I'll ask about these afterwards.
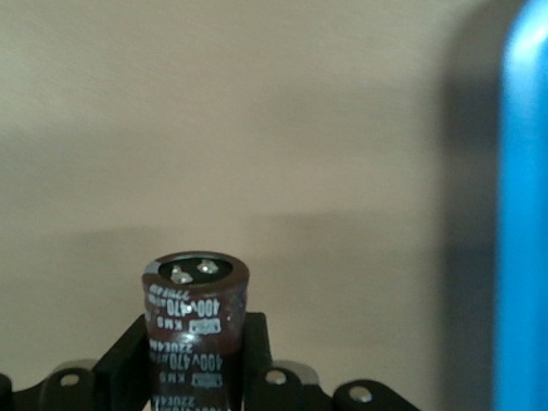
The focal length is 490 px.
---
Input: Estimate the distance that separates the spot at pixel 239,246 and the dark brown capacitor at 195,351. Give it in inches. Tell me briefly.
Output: Looks like 3.8 inches.
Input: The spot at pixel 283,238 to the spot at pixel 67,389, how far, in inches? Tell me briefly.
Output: It's about 5.0 inches.
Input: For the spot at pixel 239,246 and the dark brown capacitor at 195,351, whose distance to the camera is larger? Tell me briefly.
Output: It would be the spot at pixel 239,246.
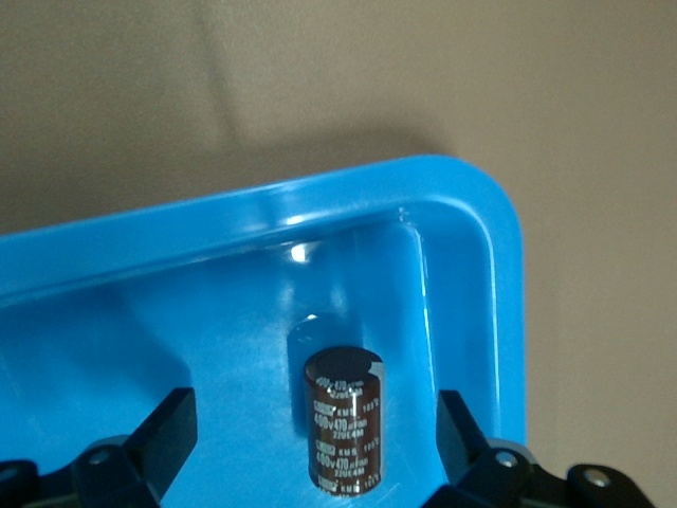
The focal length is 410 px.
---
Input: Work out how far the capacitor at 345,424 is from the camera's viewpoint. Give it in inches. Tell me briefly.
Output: 5.4 inches or so.
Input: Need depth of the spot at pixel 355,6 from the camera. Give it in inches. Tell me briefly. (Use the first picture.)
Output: 7.9 inches, roughly.
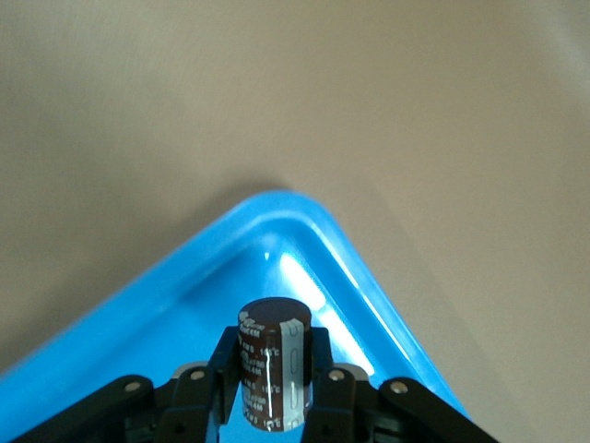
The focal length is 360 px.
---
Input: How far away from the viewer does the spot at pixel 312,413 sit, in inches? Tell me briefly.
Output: Depth: 3.6 inches.
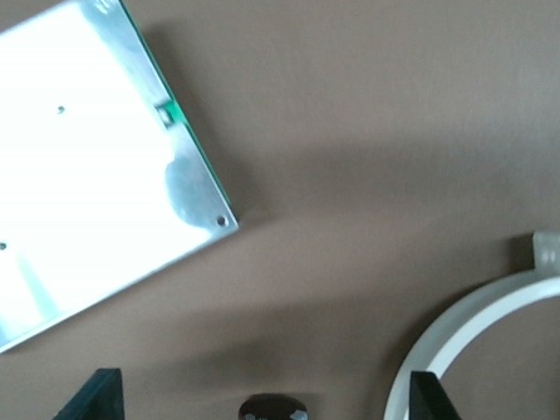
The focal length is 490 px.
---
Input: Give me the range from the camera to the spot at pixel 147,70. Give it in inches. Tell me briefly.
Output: It's roughly 6.9 inches from the lens.
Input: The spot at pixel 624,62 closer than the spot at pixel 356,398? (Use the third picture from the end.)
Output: No
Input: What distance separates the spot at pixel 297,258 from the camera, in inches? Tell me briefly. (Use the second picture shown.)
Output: 5.9 inches from the camera.
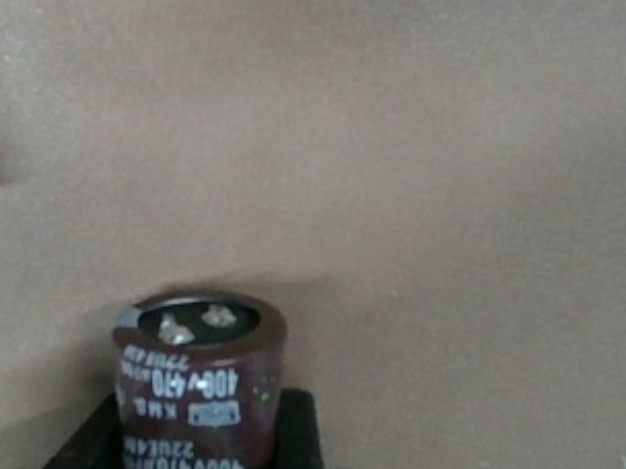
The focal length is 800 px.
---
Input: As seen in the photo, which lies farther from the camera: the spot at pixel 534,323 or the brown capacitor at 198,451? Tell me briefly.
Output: The spot at pixel 534,323 is further.
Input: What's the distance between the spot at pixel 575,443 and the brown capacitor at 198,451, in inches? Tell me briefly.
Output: Approximately 3.2 inches.
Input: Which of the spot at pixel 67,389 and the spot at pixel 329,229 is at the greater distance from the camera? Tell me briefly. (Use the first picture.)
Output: It would be the spot at pixel 329,229.
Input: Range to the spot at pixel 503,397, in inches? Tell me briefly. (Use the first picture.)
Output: About 8.2 inches from the camera.
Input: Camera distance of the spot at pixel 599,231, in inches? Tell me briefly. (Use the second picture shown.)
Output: Around 7.3 inches.
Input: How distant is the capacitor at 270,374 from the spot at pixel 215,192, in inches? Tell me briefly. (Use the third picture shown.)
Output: They're about 4.5 inches apart.
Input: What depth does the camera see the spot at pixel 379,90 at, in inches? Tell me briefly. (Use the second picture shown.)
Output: 5.6 inches.
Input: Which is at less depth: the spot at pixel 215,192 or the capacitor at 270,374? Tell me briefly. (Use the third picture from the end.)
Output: Should be the capacitor at 270,374.
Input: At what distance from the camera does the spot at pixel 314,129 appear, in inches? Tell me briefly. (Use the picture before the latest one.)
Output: About 8.6 inches.
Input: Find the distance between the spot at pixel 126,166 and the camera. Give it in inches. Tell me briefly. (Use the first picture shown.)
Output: That's 8.2 inches.
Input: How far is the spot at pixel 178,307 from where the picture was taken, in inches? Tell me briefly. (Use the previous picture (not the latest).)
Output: 8.7 inches or so.
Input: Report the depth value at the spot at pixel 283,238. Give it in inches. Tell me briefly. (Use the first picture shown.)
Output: 8.7 inches, roughly.
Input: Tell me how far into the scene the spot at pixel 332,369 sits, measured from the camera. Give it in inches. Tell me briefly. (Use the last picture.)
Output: It's about 6.3 inches away.
